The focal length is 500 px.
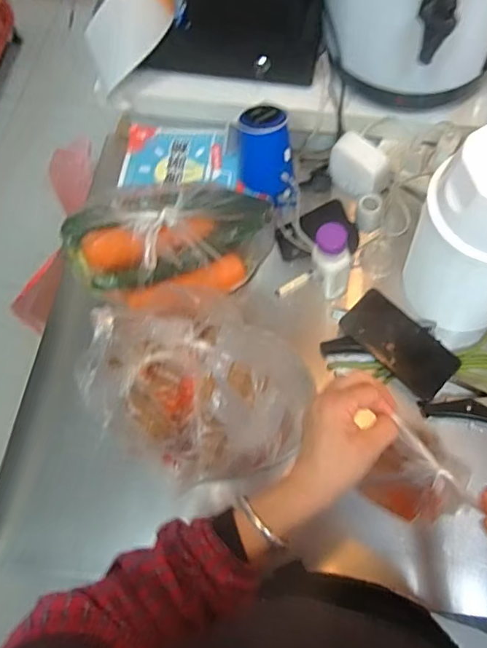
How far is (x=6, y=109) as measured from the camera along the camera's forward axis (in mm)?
2158

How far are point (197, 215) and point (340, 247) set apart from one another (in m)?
0.212

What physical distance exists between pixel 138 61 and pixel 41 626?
2.420 feet

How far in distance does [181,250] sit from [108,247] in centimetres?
9.5

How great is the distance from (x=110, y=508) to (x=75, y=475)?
0.138m

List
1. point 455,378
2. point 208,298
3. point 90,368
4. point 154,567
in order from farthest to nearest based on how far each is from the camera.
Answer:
point 455,378, point 208,298, point 90,368, point 154,567

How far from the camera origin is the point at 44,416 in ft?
4.420

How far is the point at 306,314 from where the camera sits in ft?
2.527

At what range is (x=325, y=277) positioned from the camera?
697mm

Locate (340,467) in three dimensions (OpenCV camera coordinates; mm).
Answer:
(82, 120, 404)

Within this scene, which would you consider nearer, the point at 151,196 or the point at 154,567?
the point at 154,567

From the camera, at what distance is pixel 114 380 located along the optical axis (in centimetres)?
59.6

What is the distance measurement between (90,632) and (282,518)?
0.152 metres

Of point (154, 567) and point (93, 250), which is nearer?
point (154, 567)

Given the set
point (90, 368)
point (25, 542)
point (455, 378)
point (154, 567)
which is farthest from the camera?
point (25, 542)

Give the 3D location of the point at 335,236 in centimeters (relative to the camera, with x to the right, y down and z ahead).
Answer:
(12.3, -11.3, 63.4)

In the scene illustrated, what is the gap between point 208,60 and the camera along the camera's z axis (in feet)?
2.627

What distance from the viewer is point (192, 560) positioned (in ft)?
1.279

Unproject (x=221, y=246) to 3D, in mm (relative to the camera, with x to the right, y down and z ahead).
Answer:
(-26, -111, 733)

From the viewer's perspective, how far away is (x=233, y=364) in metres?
0.608

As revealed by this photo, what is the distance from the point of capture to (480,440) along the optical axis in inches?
25.03

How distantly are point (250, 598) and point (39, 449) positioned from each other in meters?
1.116

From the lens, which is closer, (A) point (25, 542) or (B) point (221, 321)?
(B) point (221, 321)
